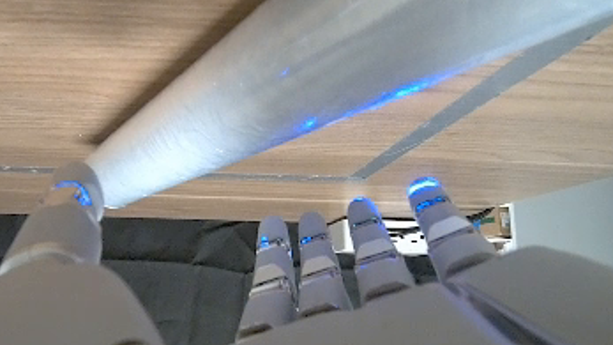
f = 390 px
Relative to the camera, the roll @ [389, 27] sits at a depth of 11.0 centimeters.
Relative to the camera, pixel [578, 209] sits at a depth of 177.3 centimeters.
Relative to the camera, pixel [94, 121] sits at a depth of 23.6 centimeters.
